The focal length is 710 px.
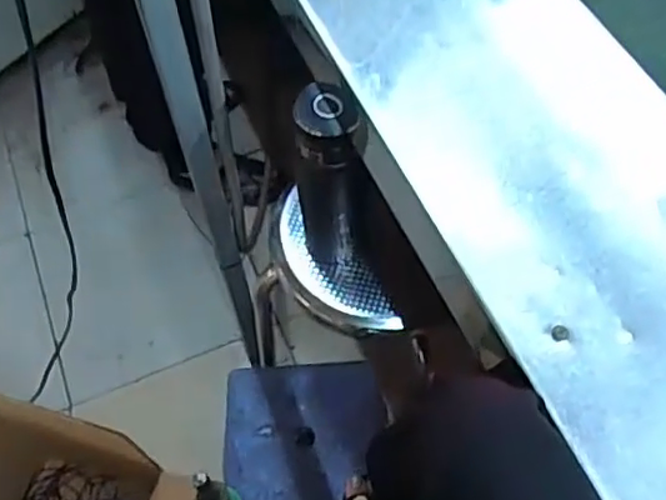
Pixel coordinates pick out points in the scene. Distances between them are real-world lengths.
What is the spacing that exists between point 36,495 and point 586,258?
102.2 centimetres

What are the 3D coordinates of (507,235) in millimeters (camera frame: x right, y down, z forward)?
(128, -11, 517)

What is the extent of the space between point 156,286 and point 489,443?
1.051 meters

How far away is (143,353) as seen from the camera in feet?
4.357

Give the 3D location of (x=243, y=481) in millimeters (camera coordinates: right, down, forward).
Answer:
(-121, 312, 949)

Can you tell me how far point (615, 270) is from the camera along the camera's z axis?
0.507 metres

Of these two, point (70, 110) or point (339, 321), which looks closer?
point (339, 321)

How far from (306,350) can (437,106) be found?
0.791 meters

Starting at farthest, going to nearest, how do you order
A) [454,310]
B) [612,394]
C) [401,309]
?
[401,309]
[454,310]
[612,394]

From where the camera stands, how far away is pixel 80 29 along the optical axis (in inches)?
65.52

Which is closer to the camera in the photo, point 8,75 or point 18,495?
point 18,495

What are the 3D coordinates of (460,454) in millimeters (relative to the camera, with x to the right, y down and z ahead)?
(74, 119, 412)

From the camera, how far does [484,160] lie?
1.811 ft

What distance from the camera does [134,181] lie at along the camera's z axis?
1449 millimetres

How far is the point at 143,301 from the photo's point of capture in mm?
1349

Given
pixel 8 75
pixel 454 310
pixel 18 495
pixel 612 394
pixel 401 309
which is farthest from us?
pixel 8 75

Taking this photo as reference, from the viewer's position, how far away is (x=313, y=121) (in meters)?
0.662

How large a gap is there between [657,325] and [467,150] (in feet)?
0.620

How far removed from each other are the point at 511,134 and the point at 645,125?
4.10 inches

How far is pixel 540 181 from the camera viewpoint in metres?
0.538

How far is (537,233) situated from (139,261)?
991 millimetres

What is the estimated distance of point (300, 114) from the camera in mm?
668
